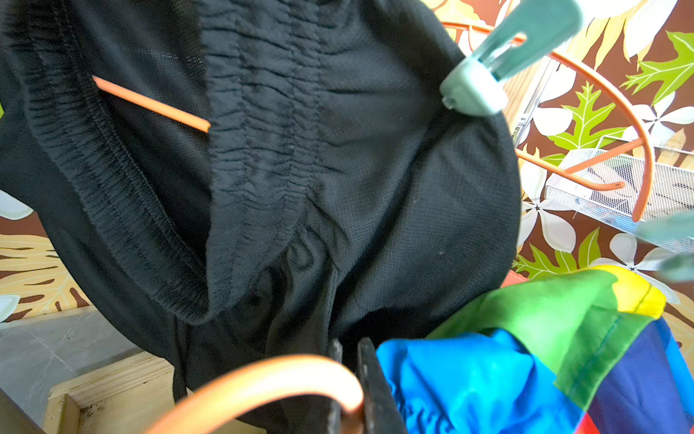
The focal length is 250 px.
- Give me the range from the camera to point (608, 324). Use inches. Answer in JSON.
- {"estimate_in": 4.4}
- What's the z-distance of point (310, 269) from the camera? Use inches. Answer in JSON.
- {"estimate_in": 5.3}
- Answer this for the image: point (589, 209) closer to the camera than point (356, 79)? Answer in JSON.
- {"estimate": false}
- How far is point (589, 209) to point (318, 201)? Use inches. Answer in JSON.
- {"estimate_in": 29.5}
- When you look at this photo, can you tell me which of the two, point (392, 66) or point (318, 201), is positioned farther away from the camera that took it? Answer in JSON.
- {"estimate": "point (318, 201)"}
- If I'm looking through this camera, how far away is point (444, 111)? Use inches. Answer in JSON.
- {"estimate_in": 3.8}
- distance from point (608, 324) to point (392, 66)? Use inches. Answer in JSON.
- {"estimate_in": 5.5}
